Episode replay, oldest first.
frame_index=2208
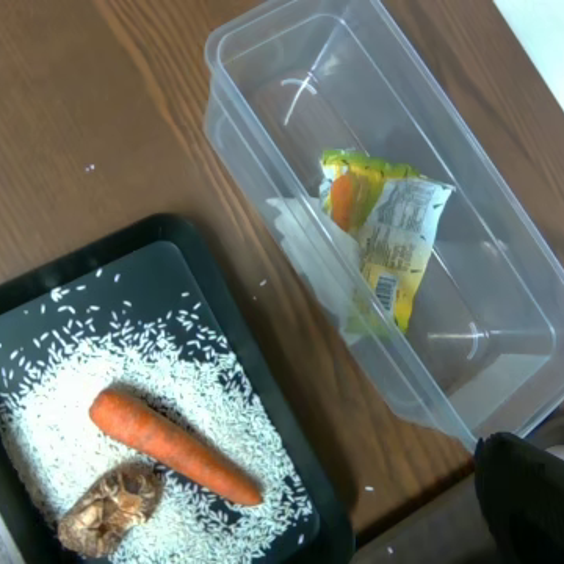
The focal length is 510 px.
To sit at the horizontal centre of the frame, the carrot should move right.
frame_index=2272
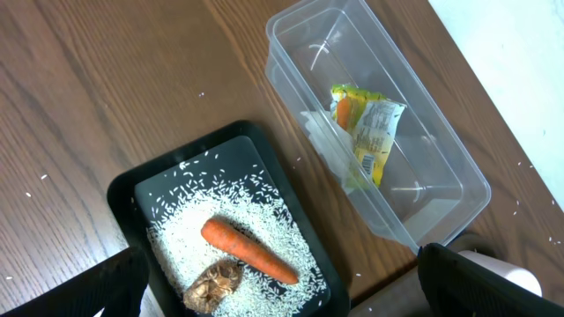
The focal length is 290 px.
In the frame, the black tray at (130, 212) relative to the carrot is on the left.
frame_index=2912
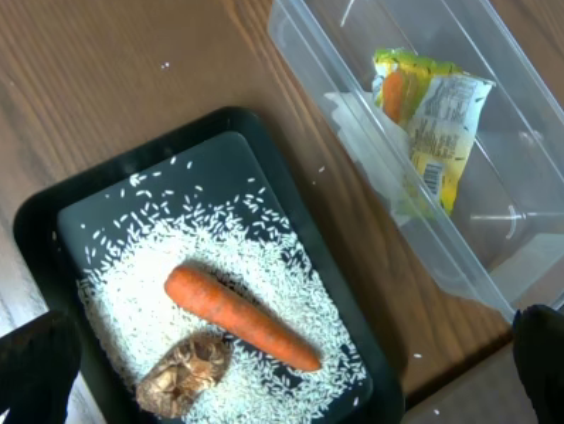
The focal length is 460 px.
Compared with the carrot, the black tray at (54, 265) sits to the left in the photo.
